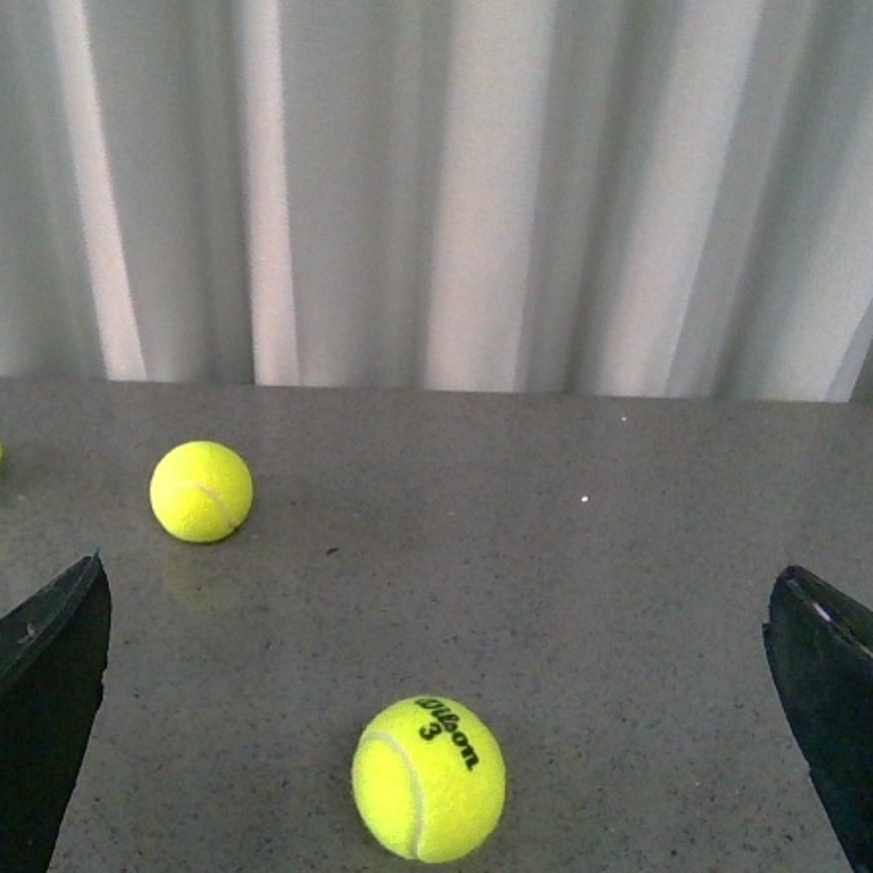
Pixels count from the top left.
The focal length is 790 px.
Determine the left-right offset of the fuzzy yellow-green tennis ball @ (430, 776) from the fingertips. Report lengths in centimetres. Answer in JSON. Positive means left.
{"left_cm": -2.0}
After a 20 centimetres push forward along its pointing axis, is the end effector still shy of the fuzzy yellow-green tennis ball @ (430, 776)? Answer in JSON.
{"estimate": false}
